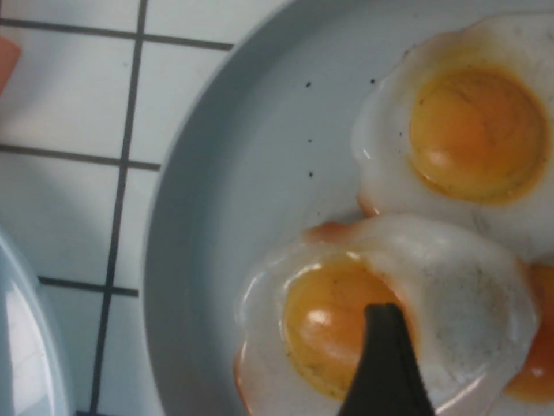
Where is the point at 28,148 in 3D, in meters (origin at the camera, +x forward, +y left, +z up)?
(0.181, 0.084, 0.020)

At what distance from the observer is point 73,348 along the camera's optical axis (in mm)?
177

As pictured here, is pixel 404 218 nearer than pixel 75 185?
Yes

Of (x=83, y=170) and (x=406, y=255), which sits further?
(x=83, y=170)

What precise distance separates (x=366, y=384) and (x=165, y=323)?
9.4cm

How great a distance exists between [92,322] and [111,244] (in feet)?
0.09

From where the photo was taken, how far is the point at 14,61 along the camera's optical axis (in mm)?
180

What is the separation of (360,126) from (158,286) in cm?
8.1

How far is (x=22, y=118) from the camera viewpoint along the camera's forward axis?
0.18 meters

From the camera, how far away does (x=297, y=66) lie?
0.548 ft

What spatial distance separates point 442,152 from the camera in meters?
0.16

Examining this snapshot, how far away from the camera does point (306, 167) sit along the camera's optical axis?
0.17m

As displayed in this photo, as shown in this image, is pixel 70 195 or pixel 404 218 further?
pixel 70 195

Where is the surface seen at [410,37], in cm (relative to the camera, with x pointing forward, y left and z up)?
(16.3, -4.1, 5.3)

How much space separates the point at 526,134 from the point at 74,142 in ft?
0.47

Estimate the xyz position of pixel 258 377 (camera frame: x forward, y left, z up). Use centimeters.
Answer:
(16.8, 0.6, -5.5)

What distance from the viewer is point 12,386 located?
0.571 ft

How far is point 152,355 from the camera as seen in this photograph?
15.9 centimetres

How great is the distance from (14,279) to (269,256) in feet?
0.27

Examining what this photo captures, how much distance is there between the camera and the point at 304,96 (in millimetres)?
168

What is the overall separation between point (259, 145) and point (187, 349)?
6.9 centimetres
